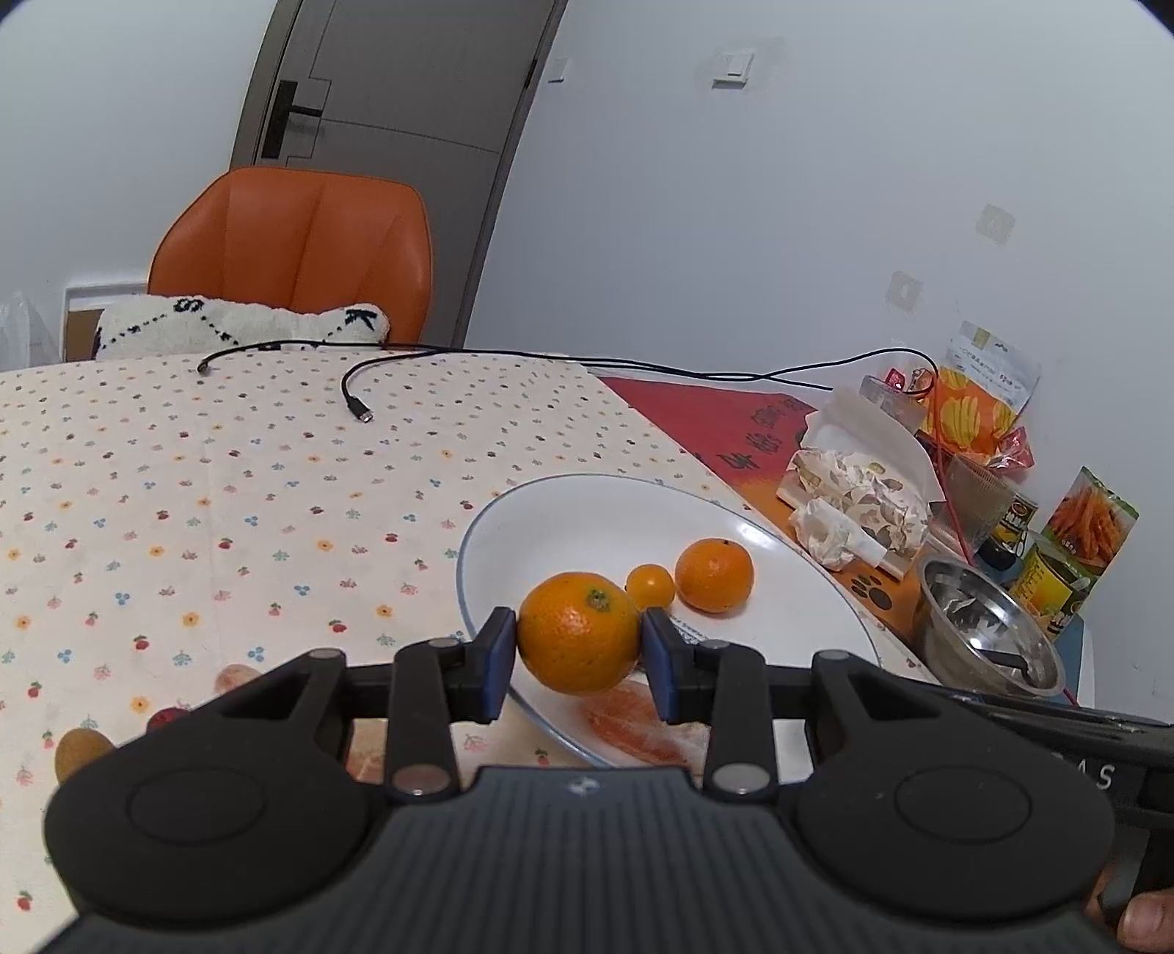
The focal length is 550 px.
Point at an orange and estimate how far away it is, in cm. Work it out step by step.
Location: (577, 621)
Edge pixels: (577, 572), (577, 694)
Size in the image = 694 - 572 = 122 px
Real size ≈ 3.4 cm
Depth = focal length · real size / size in the image = 550 · 3.4 / 122 = 15.3 cm
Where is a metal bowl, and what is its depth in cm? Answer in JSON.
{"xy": [976, 621], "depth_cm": 33.3}
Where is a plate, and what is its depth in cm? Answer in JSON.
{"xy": [605, 525], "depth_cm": 30.3}
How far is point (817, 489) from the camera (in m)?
0.441
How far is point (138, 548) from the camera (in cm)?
19.6
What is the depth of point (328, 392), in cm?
39.0
